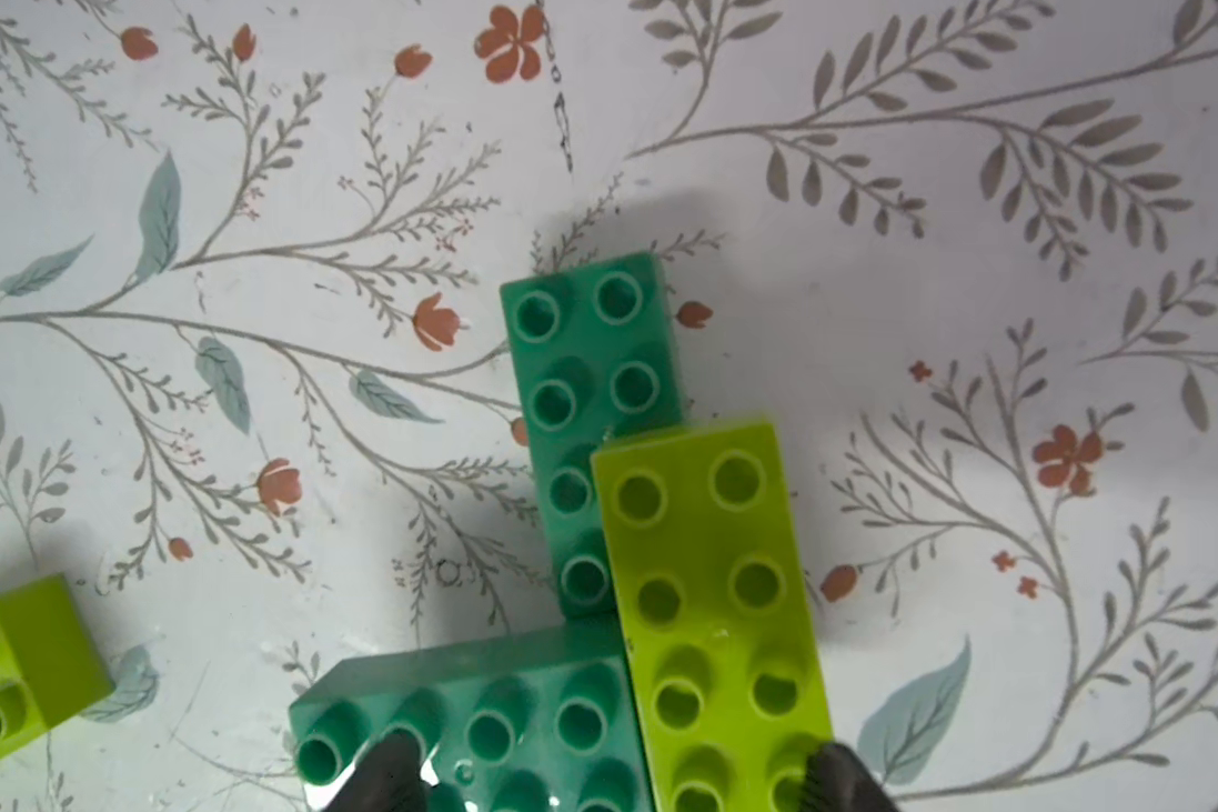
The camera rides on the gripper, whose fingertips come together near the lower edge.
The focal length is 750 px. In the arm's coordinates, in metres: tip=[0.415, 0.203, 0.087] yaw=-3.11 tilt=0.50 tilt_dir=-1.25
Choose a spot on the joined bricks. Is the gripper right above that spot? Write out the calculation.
Joined bricks: pixel (707, 624)
Spot straight below the gripper: (642, 696)
Error right in the picture ~ 0.010 m
Error up in the picture ~ 0.011 m
Picture right, in the arm's axes = (cos(yaw), sin(yaw)) = (cos(-3.11), sin(-3.11)) = (-1.000, -0.032)
Picture up, in the arm's axes = (-sin(yaw), cos(yaw)) = (0.032, -1.000)
Move = error right * picture right + error up * picture up = 0.010 * (-1.000, -0.032) + 0.011 * (0.032, -1.000) = (-0.010, -0.011) m
New position = tip + move = (0.415, 0.203) + (-0.010, -0.011) = (0.405, 0.192) m
Distance to move = sqrt((-0.010)**2 + (-0.011)**2) = 0.015 m
Lined up (within 0.02 m)? 0.015 < 0.02, so yes
